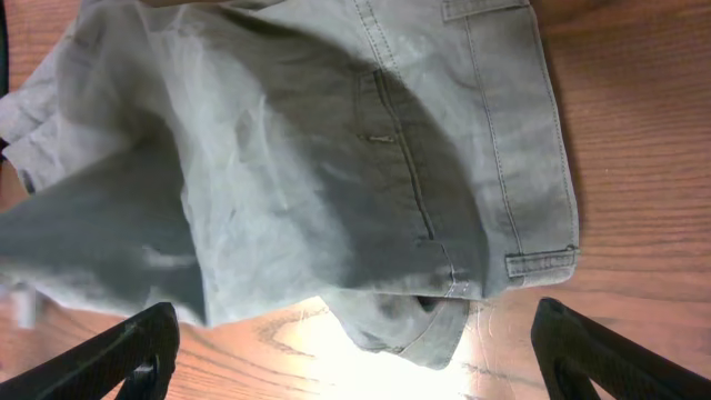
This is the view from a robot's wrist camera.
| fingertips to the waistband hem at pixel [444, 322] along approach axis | 4.4 inches. |
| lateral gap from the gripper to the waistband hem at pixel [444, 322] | Right: 2.4 inches. |
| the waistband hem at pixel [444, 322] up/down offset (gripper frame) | Down: 4.0 inches. |
